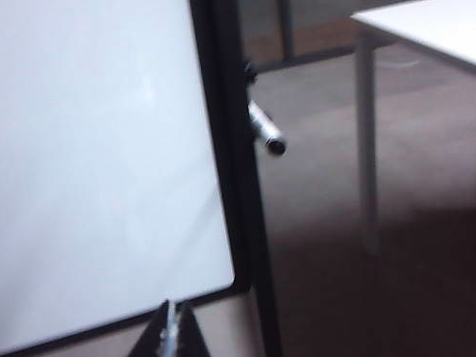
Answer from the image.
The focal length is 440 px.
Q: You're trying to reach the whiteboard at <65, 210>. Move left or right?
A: left
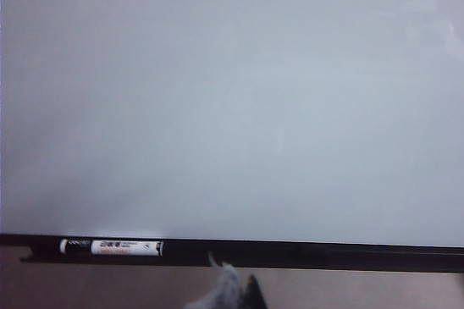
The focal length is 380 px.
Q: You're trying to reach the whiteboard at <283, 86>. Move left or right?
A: right
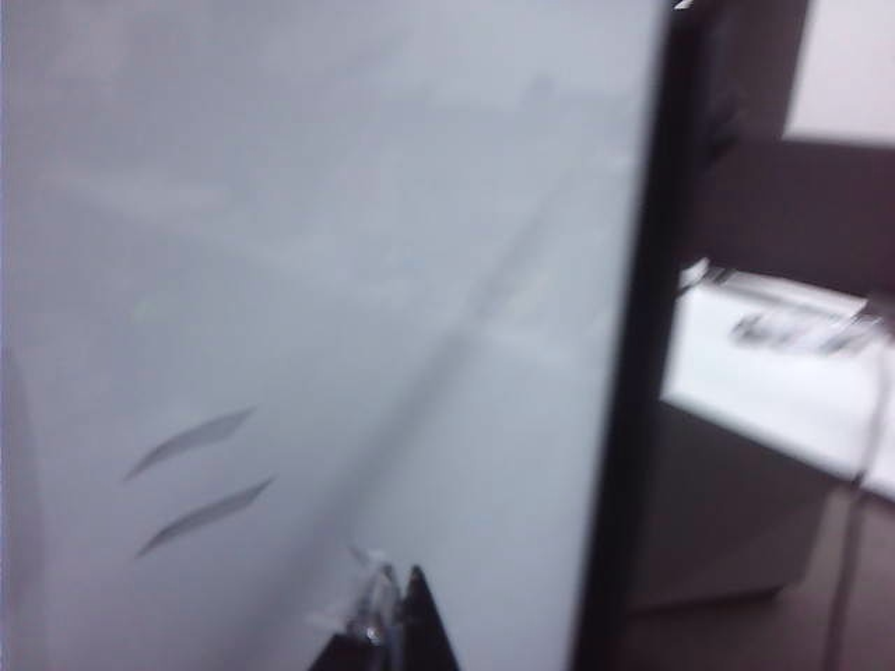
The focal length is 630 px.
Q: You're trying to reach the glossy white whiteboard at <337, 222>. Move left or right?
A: left
